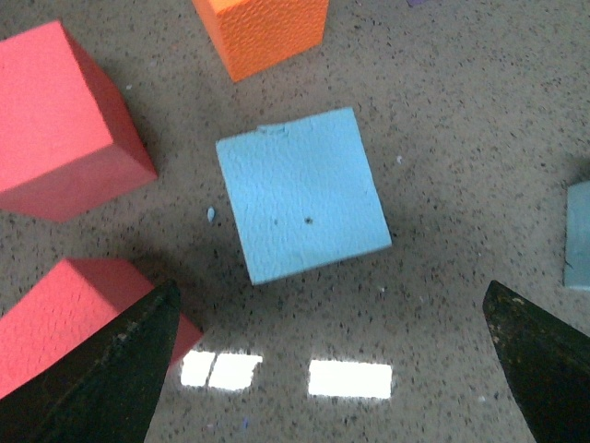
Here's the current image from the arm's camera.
[request] the spot at pixel <169, 257> or the spot at pixel <24, 154> nearer to camera
[reply] Looks like the spot at pixel <24, 154>.
[request] depth of the spot at pixel <215, 337>
[reply] Maybe 195mm.
[request] Tell me the distance between the camera and the spot at pixel <22, 266>.
[reply] 193mm.
[request] How far away from the viewer does the spot at pixel <37, 88> sit?
[reply] Somewhere near 148mm.
